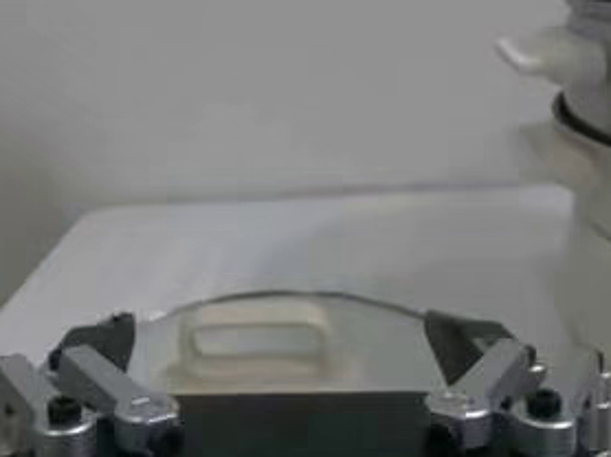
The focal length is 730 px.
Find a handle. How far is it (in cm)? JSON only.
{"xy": [552, 56], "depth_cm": 39.0}
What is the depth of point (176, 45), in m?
0.750
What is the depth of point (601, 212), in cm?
40.1
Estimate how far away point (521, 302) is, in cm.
52.2
